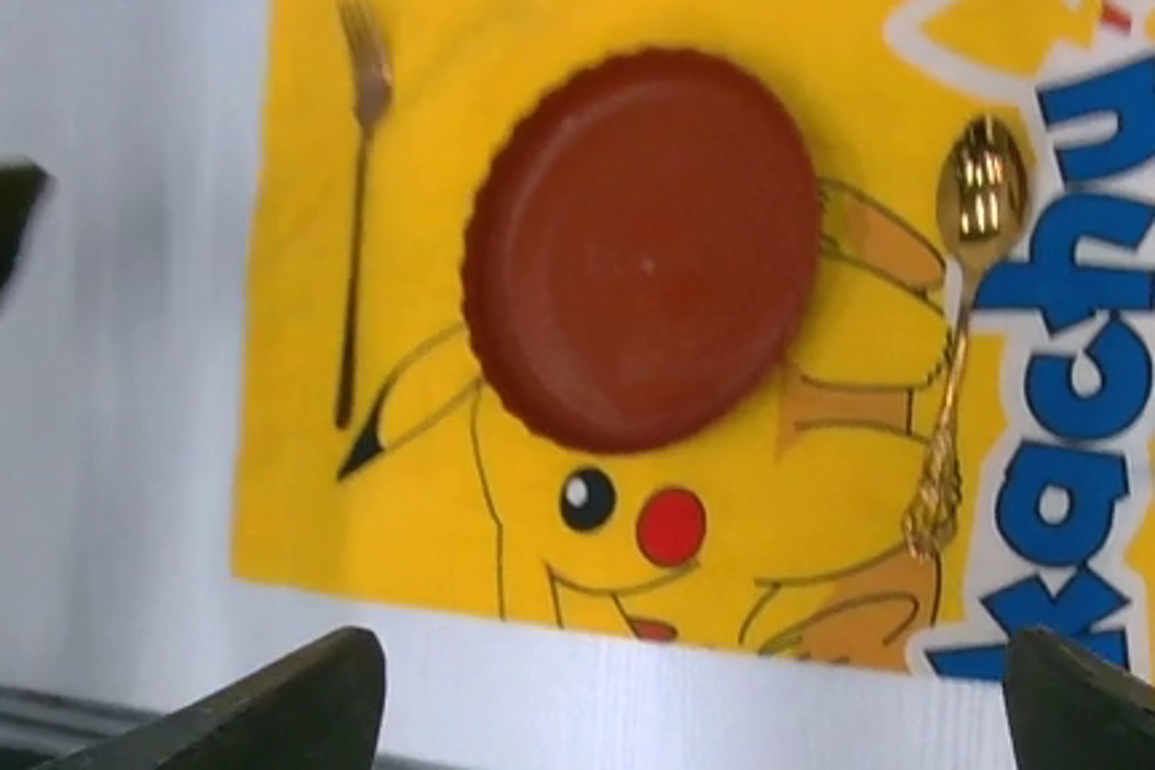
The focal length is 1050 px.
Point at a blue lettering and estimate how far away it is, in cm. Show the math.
Position in the image: (1124, 92)
Opposite edges: (1097, 74), (1127, 169)
Apparent span = √((1127 − 1097)² + (169 − 74)²) = 100 px
Actual span ≈ 3.7 cm
Distance = focal length × actual span ÷ apparent span = 1050 × 3.7 ÷ 100 = 38.9 cm
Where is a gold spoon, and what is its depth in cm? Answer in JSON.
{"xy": [979, 185], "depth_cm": 38.0}
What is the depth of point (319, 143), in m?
0.541
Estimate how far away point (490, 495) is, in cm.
49.1
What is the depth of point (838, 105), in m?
0.420
